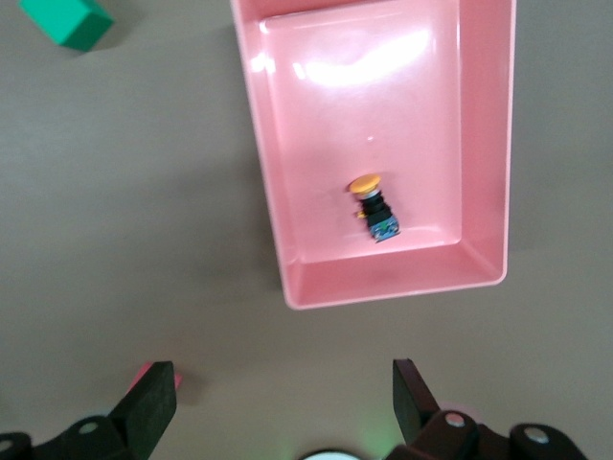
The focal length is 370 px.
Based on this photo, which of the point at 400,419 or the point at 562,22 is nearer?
the point at 400,419

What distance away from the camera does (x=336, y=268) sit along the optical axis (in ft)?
1.58

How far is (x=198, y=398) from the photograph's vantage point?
1.912ft

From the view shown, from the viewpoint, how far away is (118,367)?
0.56 metres

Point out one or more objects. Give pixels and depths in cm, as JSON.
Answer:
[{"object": "pink bin", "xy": [383, 287], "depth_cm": 42.6}, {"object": "green cube", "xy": [67, 19], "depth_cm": 36.1}, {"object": "button", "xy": [374, 205], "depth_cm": 44.8}]

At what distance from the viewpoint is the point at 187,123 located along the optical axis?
442 millimetres

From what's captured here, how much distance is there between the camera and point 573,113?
0.44 meters

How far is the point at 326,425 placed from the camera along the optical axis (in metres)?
0.60

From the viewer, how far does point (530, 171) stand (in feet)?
1.51

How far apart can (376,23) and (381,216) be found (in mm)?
216

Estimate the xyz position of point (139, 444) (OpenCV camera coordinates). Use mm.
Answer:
(-55, 69, 118)

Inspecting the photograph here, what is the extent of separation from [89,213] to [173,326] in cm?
19.4

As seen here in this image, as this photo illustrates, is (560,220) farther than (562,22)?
Yes

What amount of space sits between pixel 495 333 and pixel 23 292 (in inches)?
26.86

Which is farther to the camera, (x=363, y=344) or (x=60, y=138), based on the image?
(x=363, y=344)

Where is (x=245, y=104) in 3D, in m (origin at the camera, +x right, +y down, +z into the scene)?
(-0.074, -0.149, 0.436)

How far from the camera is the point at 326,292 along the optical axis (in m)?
0.43

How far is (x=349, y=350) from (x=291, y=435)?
0.631ft
